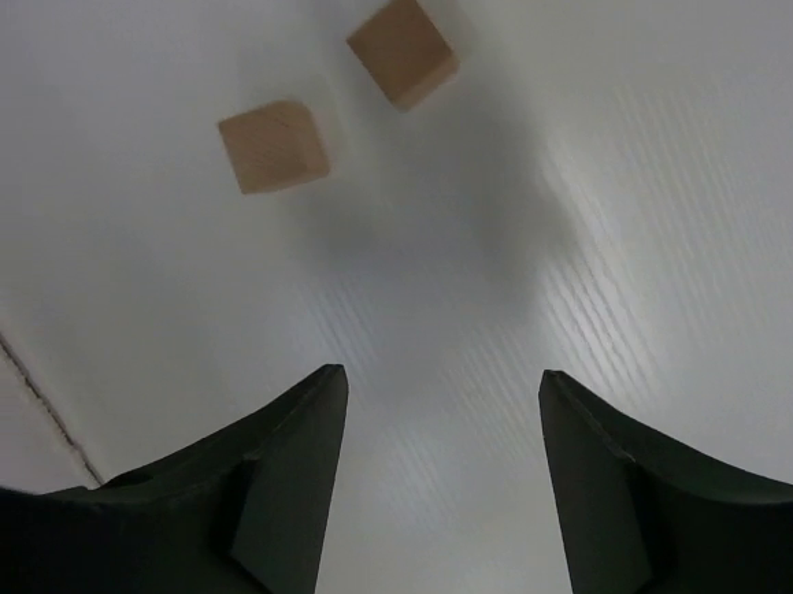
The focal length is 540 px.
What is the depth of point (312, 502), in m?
0.13
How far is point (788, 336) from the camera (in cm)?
24.2
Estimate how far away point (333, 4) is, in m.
0.22
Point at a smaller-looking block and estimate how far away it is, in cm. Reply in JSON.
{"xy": [275, 149], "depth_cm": 21.2}
